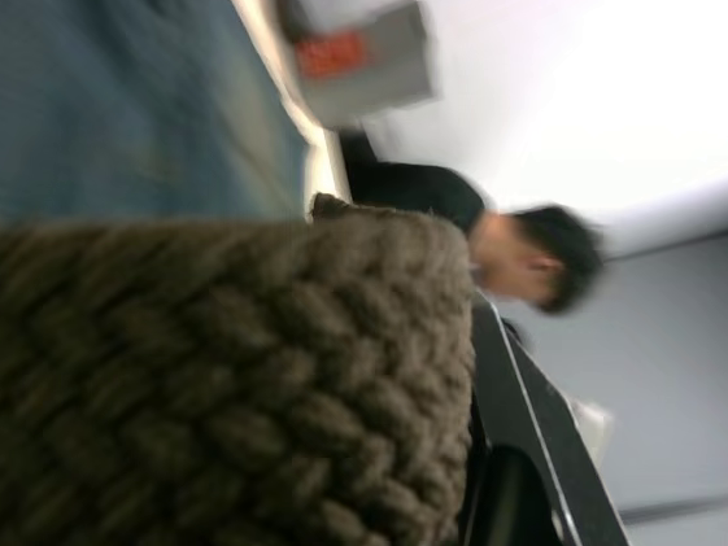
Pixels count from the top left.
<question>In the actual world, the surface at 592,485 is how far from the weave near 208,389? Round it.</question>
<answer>Approximately 5 centimeters.</answer>
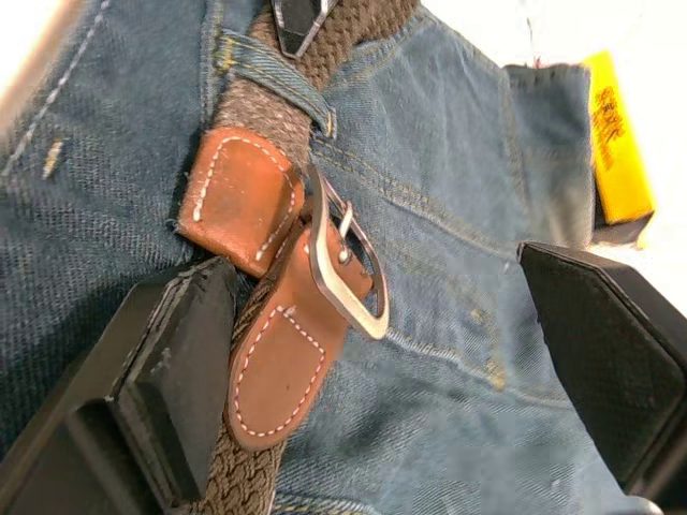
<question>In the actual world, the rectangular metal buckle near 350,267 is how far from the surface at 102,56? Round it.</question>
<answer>Approximately 8 centimeters.</answer>
